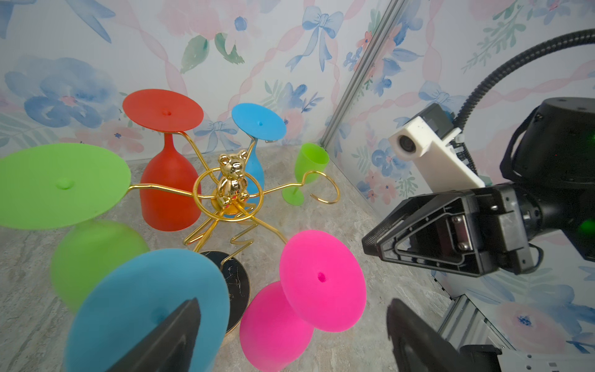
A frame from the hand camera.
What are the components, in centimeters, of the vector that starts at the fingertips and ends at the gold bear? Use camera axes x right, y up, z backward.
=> (-5.6, 5.6, -10.3)
